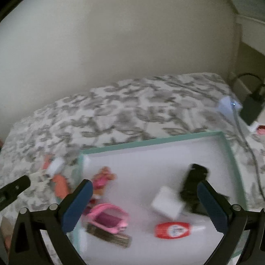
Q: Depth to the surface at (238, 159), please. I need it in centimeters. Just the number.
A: 18.0
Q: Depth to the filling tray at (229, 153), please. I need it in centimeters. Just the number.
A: 17.6
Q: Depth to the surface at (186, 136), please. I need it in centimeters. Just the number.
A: 21.5
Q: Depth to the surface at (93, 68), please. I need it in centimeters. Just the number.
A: 44.5
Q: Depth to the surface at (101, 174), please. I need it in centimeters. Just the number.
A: 19.7
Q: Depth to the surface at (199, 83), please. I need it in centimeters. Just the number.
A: 34.5
